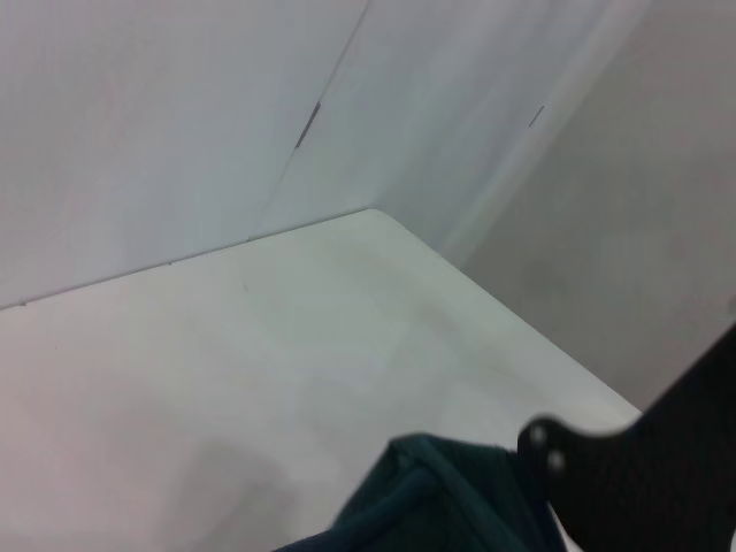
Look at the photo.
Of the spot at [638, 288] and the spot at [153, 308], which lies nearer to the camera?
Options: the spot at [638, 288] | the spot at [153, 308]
the spot at [153, 308]
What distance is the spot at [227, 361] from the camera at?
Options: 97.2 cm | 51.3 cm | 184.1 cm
51.3 cm
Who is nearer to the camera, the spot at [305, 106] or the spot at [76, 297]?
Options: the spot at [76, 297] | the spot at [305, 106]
the spot at [76, 297]
